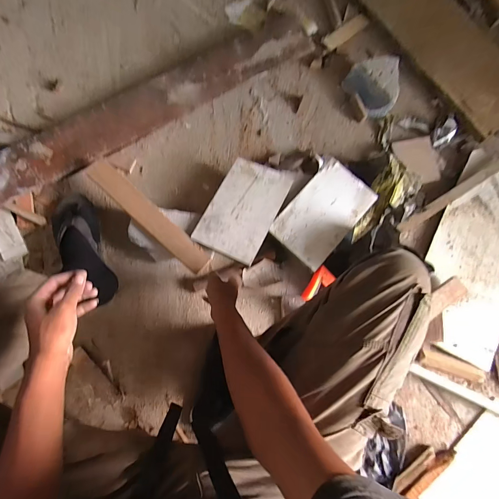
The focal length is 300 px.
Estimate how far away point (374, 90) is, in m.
0.789
